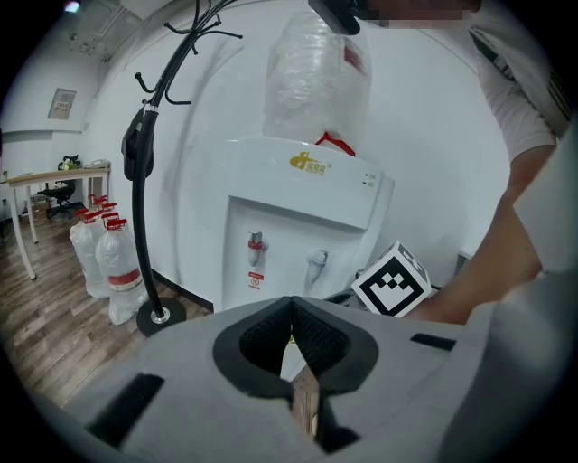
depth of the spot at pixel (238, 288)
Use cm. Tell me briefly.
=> The camera is separated from the spot at pixel (238, 288) by 30.9 cm.
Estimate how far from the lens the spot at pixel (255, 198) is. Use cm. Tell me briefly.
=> Relative to the camera, the spot at pixel (255, 198) sits at a depth of 22.0 cm.
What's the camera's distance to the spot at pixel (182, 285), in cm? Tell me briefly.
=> The estimated depth of the spot at pixel (182, 285) from the camera is 71.8 cm.
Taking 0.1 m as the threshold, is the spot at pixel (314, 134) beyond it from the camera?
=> Yes
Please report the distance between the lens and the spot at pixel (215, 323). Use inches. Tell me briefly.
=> Relative to the camera, the spot at pixel (215, 323) sits at a depth of 2.4 in.
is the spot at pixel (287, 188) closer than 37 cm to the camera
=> Yes
